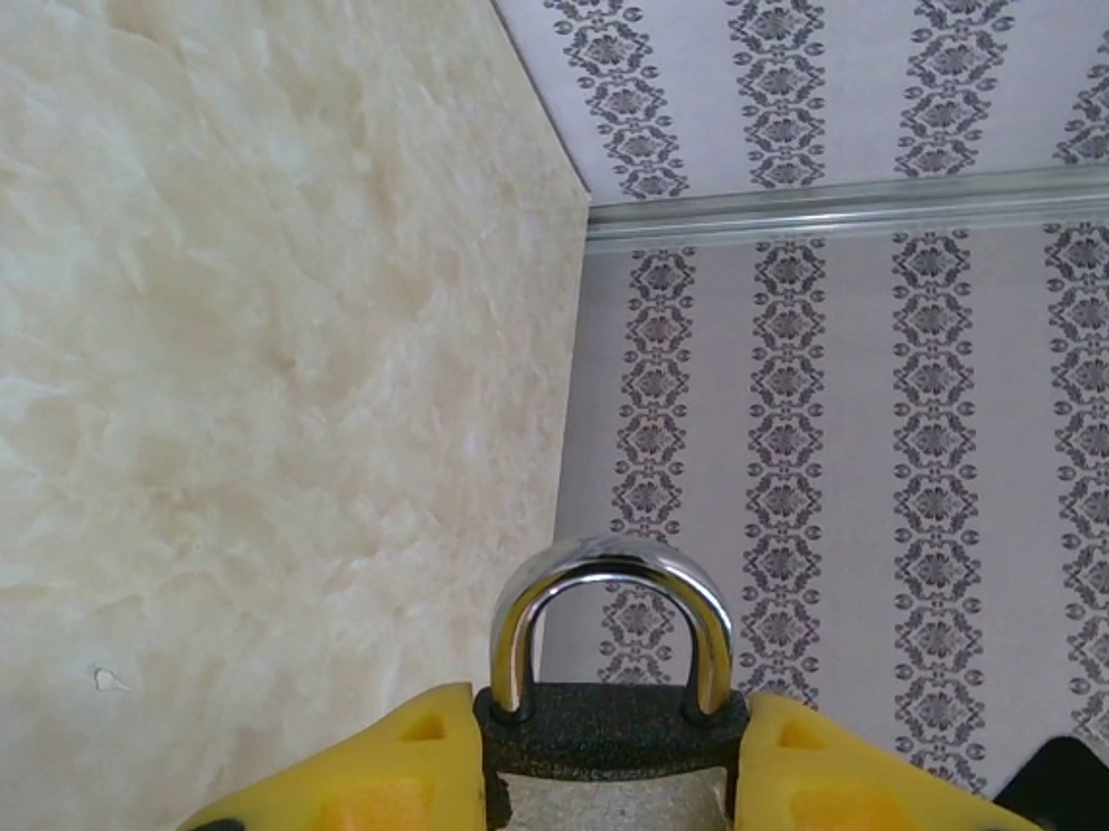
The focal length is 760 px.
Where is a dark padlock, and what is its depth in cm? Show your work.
Location: (610, 779)
Edges: (481, 728), (743, 728)
Size in pixels = 743 - 481 = 262 px
Actual size ≈ 3.0 cm
Depth = focal length × actual size / size in pixels = 760 × 3.0 / 262 = 8.7 cm
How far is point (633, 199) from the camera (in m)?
0.802
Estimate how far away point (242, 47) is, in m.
0.322
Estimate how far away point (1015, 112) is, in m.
0.634
